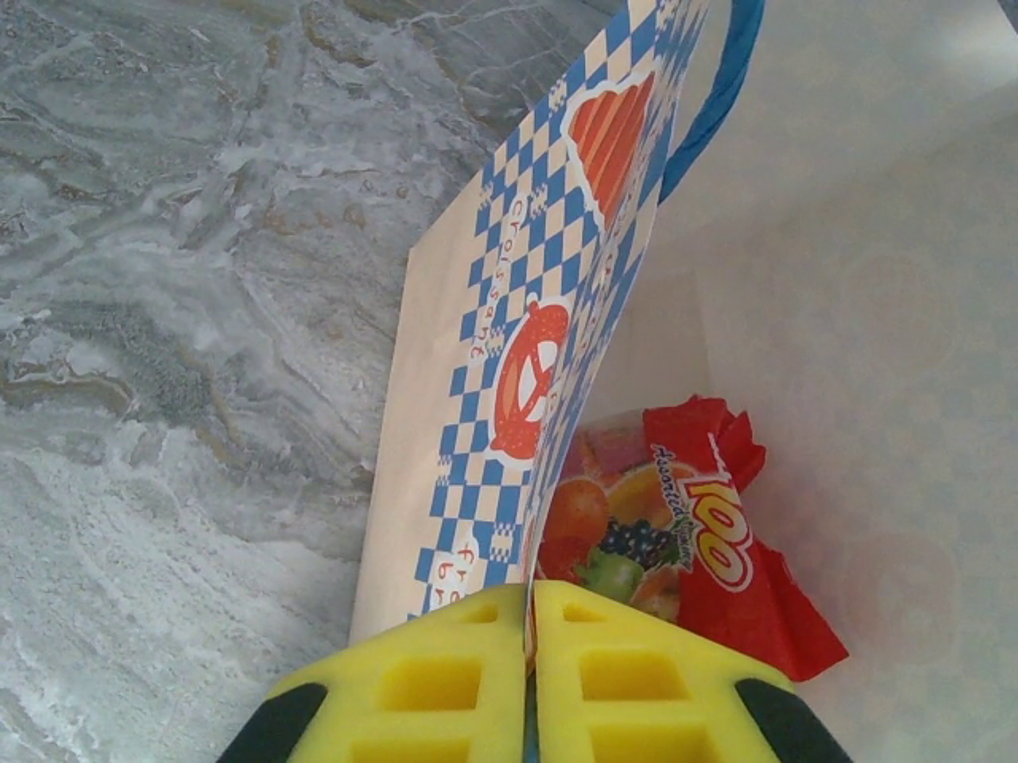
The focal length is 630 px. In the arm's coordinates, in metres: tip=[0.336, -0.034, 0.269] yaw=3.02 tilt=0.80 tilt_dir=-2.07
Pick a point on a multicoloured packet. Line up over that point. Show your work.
Multicoloured packet: at (648, 528)
Where the gripper would land: (351, 579)
Gap right in the image ≈ 0.115 m
Gap up in the image ≈ 0.023 m
Image right, in the arm's axes = (cos(yaw), sin(yaw)) = (cos(3.02), sin(3.02)) = (-0.993, 0.121)
Image up, in the arm's axes = (-sin(yaw), cos(yaw)) = (-0.121, -0.993)
Move = gap right × image right + gap up × image up = 0.115 × (-0.993, 0.121) + 0.023 × (-0.121, -0.993) = (-0.117, -0.009) m
Goal = tip + move = (0.336, -0.034) + (-0.117, -0.009) = (0.219, -0.043) m
Distance to move = √((-0.117)² + (-0.009)²) = 0.117 m
Lined up already (within 0.02 m)? 0.117 ≥ 0.02, so no
